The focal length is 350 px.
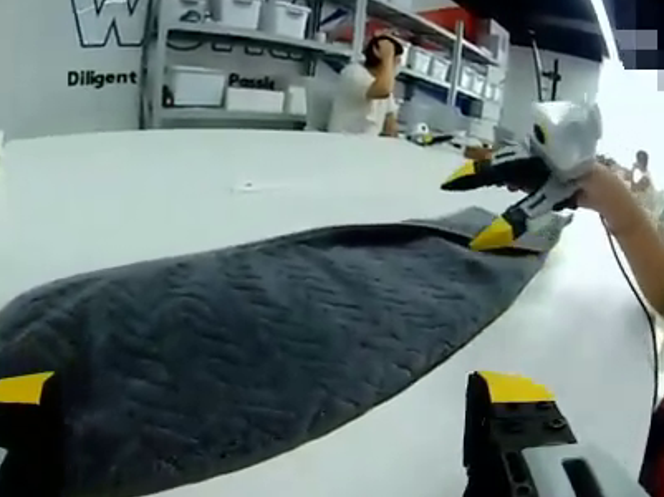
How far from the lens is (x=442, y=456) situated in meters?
0.161

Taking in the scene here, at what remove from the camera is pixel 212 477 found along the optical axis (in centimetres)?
12.8

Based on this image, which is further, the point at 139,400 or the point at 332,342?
the point at 332,342

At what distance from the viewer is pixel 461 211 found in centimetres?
58.3

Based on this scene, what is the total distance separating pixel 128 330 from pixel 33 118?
8.577ft

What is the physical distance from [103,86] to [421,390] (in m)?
2.717

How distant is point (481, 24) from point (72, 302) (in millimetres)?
6066

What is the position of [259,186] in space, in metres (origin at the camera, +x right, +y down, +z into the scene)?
(-0.112, -0.097, 0.531)

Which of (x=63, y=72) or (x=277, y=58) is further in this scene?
(x=277, y=58)

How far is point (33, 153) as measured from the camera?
533 mm

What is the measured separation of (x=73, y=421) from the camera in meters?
0.118

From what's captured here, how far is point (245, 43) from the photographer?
98.94 inches

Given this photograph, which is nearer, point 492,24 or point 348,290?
point 348,290

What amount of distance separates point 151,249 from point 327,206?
26.5cm

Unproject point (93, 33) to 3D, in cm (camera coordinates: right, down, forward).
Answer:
(-162.1, -153.6, 171.2)

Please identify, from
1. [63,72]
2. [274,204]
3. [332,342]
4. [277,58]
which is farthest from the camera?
[277,58]

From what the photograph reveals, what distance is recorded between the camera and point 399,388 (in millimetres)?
202

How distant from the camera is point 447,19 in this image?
4.110 metres

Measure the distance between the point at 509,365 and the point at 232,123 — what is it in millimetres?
2646

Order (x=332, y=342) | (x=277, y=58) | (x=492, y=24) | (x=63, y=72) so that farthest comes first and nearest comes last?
(x=492, y=24) → (x=277, y=58) → (x=63, y=72) → (x=332, y=342)

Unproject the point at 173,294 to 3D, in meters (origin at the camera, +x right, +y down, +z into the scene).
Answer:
(-0.113, 0.034, 0.233)

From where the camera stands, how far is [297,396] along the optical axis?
17.9cm
